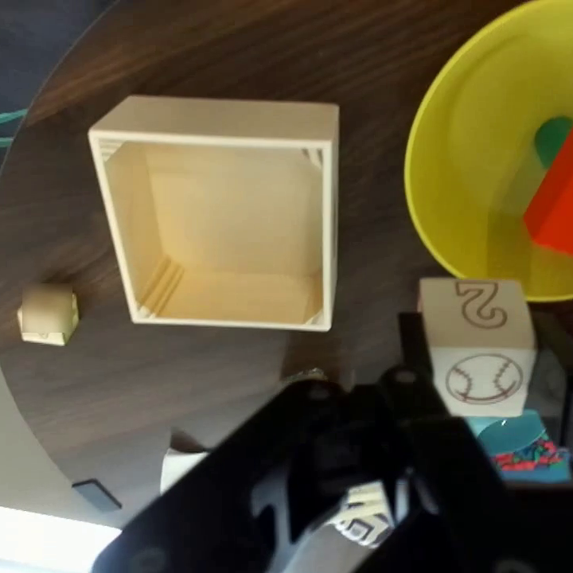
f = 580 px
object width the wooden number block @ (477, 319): 28 millimeters
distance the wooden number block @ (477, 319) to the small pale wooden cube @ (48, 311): 381 millimeters
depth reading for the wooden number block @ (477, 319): 157 millimeters
